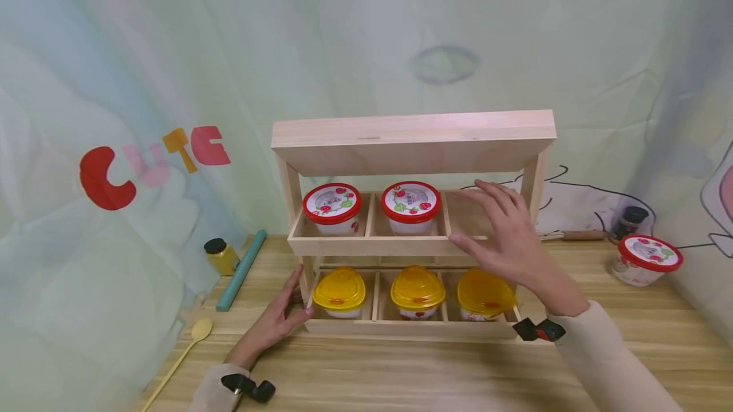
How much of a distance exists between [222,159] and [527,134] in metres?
0.60

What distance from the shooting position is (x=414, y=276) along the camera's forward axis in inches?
19.99

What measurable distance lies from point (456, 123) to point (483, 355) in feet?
1.41

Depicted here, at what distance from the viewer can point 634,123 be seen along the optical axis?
0.51 metres

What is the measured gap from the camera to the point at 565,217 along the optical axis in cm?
68.1

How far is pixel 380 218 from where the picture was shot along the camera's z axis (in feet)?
1.72

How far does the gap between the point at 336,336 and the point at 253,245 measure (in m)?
0.34

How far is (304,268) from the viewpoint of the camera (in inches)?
21.24

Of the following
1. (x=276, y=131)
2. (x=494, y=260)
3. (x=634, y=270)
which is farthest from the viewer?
(x=634, y=270)

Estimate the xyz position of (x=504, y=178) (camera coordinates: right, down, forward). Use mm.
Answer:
(293, -72, 647)

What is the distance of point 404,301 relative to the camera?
0.48 metres

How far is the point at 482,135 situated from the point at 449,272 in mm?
326

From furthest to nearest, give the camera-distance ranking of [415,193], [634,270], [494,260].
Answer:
[634,270], [415,193], [494,260]

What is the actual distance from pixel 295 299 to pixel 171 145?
411 millimetres

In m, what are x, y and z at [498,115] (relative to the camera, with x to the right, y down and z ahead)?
(0.168, -0.140, 0.389)

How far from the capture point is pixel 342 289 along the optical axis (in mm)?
500

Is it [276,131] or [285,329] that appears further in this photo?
[285,329]

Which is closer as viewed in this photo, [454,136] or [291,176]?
[454,136]

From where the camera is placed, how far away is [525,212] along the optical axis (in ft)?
1.27

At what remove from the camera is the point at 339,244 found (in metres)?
0.45

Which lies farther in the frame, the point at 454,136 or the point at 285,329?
the point at 285,329

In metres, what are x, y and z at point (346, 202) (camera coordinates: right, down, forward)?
(-0.051, -0.006, 0.458)

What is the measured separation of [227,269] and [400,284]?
414 millimetres
